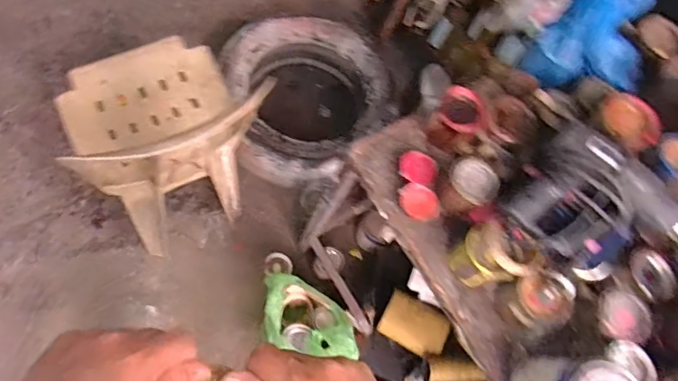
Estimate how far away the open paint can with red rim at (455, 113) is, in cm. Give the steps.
Opposite edges: (454, 84), (454, 148)
True span ≈ 9.9 cm
Span in the image = 148 − 84 = 64 px
Focal length ≈ 510 px
Depth = focal length × true span / span in the image = 510 × 9.9 / 64 = 78.9 cm
